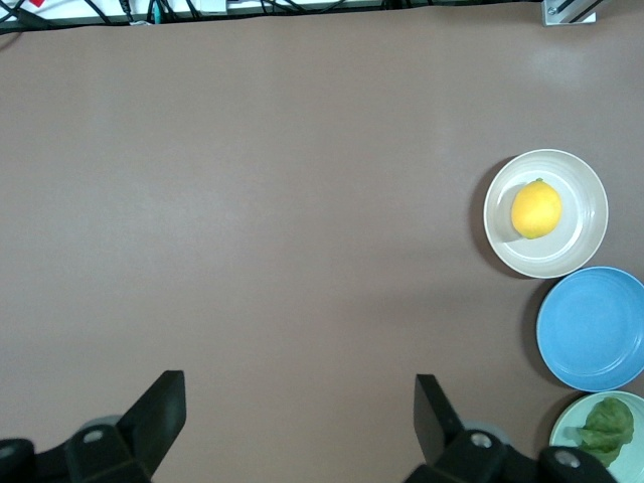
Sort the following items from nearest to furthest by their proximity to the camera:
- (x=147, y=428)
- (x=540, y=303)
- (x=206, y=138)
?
(x=147, y=428) → (x=206, y=138) → (x=540, y=303)

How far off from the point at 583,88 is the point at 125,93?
0.708 metres

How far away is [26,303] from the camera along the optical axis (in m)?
0.577

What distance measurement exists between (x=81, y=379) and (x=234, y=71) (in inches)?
20.48

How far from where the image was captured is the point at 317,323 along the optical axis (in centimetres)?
60.3

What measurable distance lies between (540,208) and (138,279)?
0.596 m

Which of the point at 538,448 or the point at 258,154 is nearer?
the point at 258,154

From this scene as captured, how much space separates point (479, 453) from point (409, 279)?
517mm

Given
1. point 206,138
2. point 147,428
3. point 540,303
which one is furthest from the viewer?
point 540,303

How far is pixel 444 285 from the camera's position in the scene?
2.009 ft

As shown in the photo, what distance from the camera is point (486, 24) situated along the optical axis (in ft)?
1.974

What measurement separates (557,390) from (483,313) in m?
0.181

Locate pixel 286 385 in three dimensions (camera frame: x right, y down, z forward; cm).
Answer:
(-6.0, 21.7, 60.4)

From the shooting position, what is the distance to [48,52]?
0.567 meters

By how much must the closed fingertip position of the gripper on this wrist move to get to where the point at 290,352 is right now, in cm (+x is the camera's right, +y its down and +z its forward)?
(-4.3, 10.3, 43.8)

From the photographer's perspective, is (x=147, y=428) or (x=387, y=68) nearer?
(x=147, y=428)

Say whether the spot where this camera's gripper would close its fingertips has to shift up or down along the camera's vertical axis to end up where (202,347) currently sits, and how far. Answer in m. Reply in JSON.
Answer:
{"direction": "down", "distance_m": 0.093}

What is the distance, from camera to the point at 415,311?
0.611 metres

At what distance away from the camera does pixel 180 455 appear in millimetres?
598

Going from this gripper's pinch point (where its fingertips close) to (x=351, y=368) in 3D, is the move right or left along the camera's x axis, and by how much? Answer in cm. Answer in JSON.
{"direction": "right", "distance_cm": 5.2}

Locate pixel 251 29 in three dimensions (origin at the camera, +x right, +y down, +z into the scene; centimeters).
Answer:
(-11.1, -32.5, 58.2)

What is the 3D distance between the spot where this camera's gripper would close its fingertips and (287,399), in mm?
477

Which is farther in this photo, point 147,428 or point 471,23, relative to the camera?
point 471,23

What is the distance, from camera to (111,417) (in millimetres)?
590

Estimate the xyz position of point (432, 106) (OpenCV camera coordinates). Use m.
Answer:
(0.166, -0.216, 0.601)

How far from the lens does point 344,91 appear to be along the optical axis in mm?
593

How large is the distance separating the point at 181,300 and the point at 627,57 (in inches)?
31.31
